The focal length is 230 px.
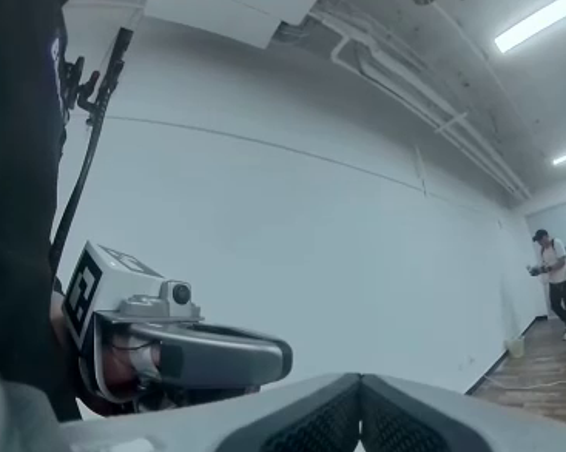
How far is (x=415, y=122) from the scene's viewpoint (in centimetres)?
248.5

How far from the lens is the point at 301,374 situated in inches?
41.93

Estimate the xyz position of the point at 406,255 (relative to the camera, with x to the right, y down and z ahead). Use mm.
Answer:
(962, 221, 1644)

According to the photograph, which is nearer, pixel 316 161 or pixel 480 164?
pixel 316 161

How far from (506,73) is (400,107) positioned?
1.63 metres

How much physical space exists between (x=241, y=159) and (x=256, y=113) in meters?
0.40

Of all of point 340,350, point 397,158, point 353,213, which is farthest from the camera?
point 397,158

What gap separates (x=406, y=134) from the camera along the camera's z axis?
2.28 m

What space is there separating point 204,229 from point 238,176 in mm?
361

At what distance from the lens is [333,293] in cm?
130.7

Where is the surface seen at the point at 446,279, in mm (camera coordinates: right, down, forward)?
(1483, 483, 1738)

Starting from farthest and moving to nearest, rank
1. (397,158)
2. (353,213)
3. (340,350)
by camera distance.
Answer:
(397,158)
(353,213)
(340,350)

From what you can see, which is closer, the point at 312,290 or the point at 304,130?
the point at 312,290

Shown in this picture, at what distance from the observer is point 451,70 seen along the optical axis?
2.18m

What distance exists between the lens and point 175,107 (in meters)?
1.38

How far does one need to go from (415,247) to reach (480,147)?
179.8 centimetres

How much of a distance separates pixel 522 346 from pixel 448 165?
2.62 metres

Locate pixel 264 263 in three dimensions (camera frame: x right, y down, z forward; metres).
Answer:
(-0.100, 0.192, 1.243)

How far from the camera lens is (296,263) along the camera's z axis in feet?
4.29

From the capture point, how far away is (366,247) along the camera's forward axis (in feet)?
4.99

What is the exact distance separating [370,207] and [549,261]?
114.98 inches

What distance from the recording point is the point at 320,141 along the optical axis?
1.71 metres

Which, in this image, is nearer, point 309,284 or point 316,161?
point 309,284
